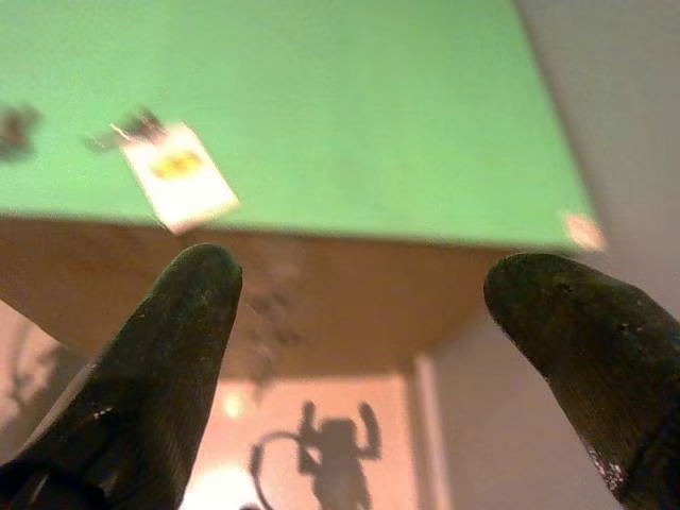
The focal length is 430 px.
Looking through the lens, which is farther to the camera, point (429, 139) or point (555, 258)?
point (429, 139)

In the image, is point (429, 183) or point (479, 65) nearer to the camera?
point (429, 183)

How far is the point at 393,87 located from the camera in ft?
1.266

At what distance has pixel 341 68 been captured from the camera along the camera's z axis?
388mm

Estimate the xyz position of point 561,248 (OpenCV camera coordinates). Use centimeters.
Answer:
(17.2, -0.2, 33.5)

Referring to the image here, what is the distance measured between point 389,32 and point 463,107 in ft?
0.392

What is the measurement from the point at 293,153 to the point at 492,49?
269 mm

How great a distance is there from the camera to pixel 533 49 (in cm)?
45.2

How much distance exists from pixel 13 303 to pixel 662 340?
0.488 meters

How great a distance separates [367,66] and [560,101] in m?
0.187

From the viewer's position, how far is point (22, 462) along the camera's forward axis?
0.050 meters

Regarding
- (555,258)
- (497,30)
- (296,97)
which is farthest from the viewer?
(497,30)

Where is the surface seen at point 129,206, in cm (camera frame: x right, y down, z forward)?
(-14.0, -2.9, 27.9)

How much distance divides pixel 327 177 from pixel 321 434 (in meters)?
0.554

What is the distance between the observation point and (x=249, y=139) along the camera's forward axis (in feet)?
1.063

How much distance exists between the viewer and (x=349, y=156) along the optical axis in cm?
33.3

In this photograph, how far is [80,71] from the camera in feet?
1.088

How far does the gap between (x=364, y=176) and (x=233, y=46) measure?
0.179 meters

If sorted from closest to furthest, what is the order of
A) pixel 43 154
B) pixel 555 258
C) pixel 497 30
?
pixel 555 258 → pixel 43 154 → pixel 497 30

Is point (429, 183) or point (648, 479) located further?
point (429, 183)

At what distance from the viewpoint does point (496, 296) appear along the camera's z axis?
0.322 ft

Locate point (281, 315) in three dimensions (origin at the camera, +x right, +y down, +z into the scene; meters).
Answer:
(-0.065, 0.068, 0.451)

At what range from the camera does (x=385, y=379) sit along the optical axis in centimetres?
79.5
